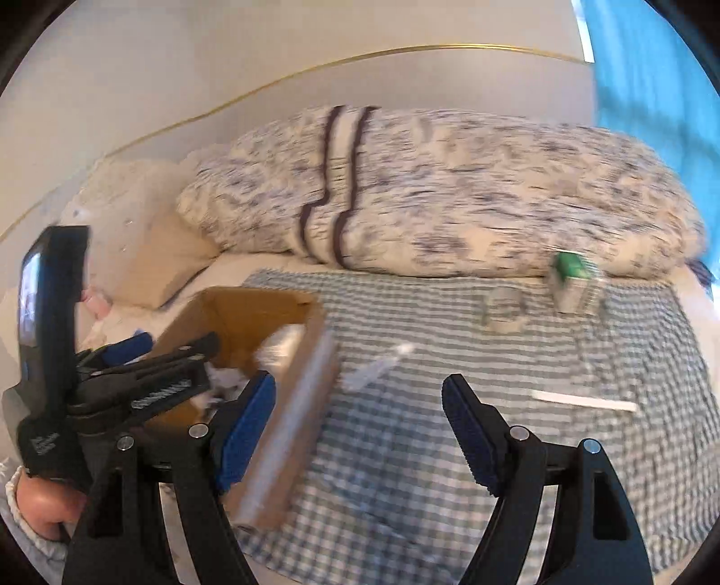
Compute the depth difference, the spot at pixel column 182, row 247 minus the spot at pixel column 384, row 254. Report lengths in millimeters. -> 226 millimetres.
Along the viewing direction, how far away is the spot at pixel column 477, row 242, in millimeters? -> About 491 millimetres.
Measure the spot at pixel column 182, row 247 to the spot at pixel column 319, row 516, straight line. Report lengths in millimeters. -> Somewhere around 872 millimetres.
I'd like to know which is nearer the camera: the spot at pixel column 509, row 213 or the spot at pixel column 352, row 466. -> I'd say the spot at pixel column 352, row 466.
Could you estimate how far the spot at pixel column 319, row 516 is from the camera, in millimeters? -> The depth is 247 millimetres.
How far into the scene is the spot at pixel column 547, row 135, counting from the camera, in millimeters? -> Its depth is about 532 millimetres.
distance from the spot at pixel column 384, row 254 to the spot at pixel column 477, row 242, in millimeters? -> I get 187 millimetres.
